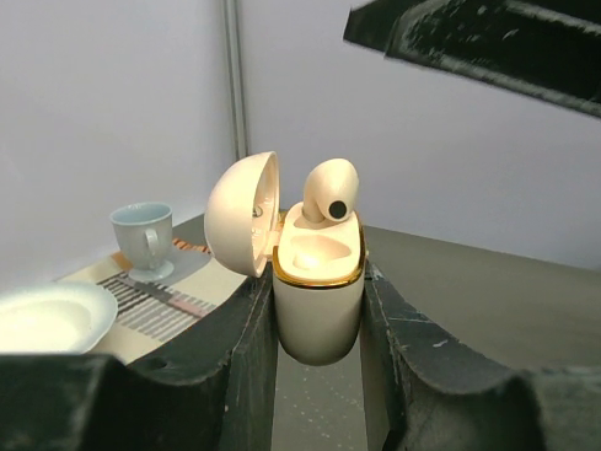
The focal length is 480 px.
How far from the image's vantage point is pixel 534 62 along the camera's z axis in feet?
0.495

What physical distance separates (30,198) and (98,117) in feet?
0.534

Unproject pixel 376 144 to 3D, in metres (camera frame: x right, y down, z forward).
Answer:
(0.138, -0.147, 0.861)

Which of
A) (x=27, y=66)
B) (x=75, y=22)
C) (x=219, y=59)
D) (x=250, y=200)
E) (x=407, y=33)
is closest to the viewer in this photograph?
(x=250, y=200)

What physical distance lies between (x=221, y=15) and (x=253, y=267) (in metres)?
0.930

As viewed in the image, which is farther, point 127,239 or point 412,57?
point 127,239

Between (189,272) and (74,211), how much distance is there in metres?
0.216

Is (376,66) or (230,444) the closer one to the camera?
(230,444)

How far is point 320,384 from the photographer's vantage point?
0.488 metres

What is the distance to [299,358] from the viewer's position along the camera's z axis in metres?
0.123

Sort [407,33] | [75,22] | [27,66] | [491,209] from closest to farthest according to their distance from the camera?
1. [407,33]
2. [27,66]
3. [75,22]
4. [491,209]

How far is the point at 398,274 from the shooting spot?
69.5 centimetres

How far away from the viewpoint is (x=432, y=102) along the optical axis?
2.554 ft

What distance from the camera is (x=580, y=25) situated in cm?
14.4

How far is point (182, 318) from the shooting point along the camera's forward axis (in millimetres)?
600

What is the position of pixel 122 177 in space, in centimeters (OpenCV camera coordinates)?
(-30.2, -8.2, 82.0)

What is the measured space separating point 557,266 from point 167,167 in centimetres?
68.0

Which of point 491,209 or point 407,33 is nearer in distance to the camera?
point 407,33

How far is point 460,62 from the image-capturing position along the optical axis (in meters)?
0.149

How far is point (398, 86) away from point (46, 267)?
0.629 metres

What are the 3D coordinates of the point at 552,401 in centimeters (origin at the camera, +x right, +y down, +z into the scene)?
(1.7, 1.2, 3.1)

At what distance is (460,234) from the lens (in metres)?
0.826

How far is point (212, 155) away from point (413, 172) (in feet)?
1.350
